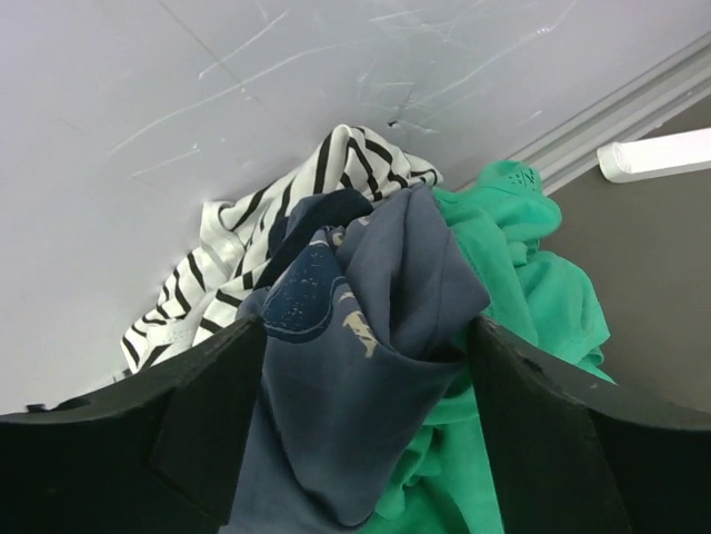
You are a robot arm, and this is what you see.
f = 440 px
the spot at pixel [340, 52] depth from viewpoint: 0.243 m
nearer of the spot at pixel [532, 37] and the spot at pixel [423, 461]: The spot at pixel [423, 461]
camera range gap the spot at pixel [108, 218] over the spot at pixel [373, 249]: 0.114 m
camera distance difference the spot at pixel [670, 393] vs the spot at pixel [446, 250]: 0.187 m
